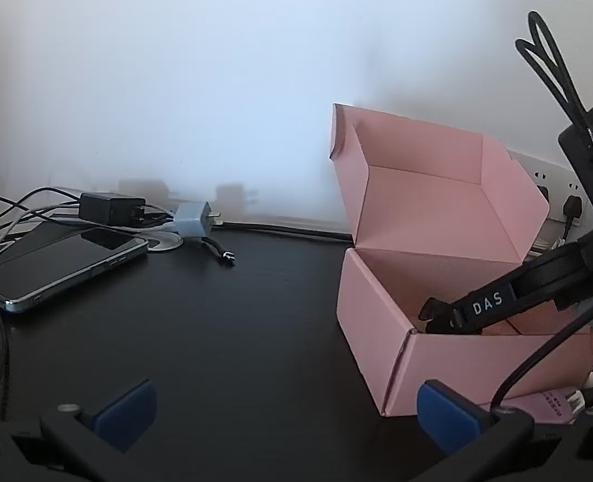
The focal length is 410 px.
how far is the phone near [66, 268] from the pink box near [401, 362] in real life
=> 26.9 cm
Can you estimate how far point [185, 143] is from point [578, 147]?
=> Best guess: 43.9 cm.
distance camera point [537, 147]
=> Roughly 55.9 cm from the viewpoint.
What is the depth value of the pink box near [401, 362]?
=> Approximately 20.0 cm.
